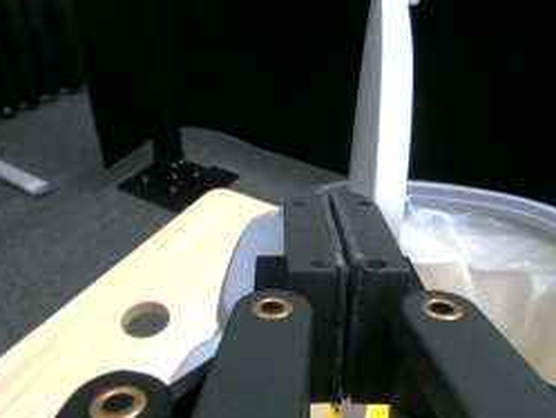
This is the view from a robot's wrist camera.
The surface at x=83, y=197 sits 1.77 metres from the camera.
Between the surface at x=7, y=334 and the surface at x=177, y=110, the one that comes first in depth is the surface at x=7, y=334.
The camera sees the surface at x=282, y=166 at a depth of 1.89 metres.
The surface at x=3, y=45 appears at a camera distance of 2.11 metres.
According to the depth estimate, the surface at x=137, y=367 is 0.46 metres from the camera.
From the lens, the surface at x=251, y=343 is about 0.06 metres away.
